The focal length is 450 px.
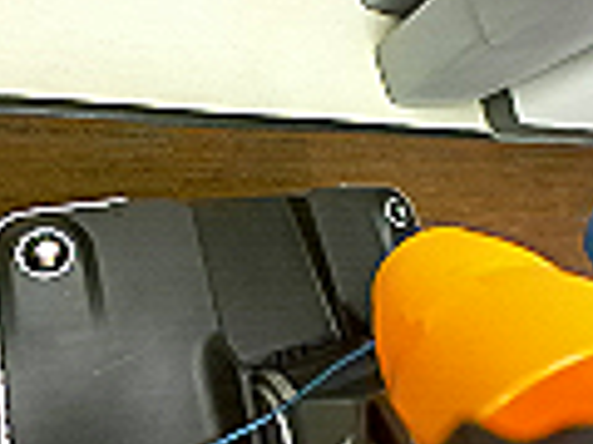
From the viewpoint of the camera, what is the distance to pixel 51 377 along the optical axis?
0.467 m

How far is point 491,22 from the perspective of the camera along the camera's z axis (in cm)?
88.1

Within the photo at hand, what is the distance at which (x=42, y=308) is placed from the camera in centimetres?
48.1

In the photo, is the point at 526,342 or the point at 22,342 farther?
the point at 22,342

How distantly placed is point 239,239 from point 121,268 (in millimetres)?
183

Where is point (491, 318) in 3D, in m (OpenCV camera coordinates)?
(0.058, 0.029, 0.130)

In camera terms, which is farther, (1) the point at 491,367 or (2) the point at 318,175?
(2) the point at 318,175

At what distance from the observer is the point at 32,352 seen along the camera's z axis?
1.527ft

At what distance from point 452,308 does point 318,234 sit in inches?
21.54

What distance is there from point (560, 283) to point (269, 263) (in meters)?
0.547

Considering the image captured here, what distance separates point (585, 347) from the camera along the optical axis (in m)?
0.110

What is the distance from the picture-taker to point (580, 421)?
144mm

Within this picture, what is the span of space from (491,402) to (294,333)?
530 mm

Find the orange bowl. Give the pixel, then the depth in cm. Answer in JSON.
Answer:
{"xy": [526, 342], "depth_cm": 11.7}

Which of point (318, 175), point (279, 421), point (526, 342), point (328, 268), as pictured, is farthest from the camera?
point (318, 175)

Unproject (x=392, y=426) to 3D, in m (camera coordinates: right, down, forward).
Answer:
(0.028, 0.059, 0.127)

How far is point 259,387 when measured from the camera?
0.486 m

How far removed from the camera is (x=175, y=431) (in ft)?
1.610
